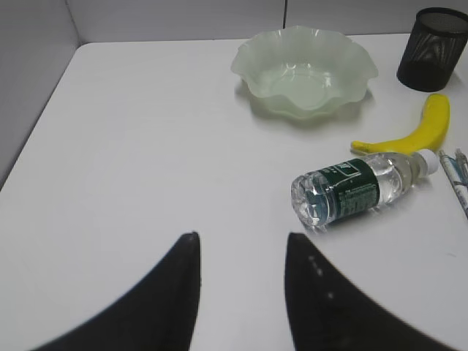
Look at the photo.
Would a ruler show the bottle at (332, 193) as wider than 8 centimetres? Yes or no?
No

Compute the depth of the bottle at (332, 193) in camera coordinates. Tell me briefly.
36.1 centimetres, roughly.

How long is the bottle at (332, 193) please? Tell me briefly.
18.1 centimetres or so.

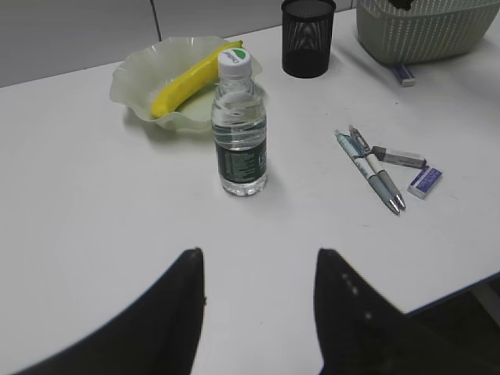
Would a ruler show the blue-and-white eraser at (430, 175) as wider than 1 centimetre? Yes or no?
Yes

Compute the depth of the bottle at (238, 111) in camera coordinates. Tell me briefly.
37.1 centimetres, roughly.

